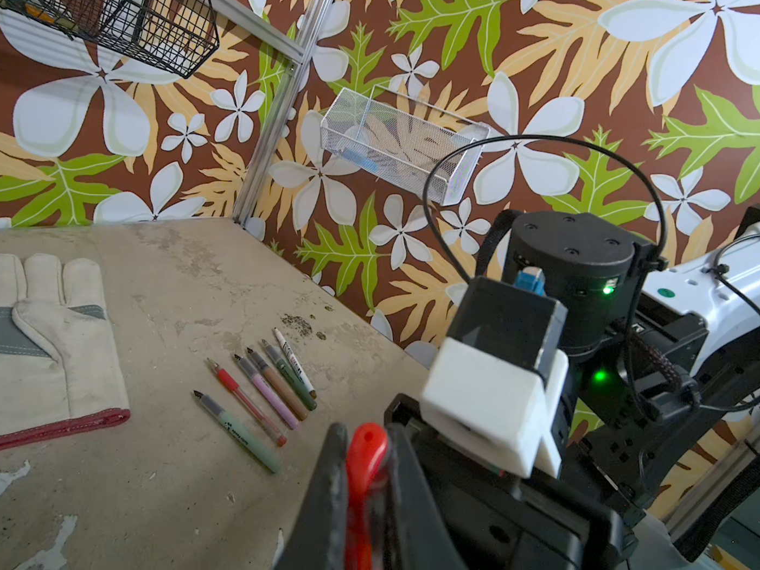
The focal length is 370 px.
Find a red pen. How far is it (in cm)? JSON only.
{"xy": [227, 381], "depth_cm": 43.1}
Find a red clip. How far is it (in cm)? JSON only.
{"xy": [368, 449], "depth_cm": 7.7}
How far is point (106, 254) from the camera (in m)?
0.533
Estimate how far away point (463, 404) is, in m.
0.102
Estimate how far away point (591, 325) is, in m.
0.182
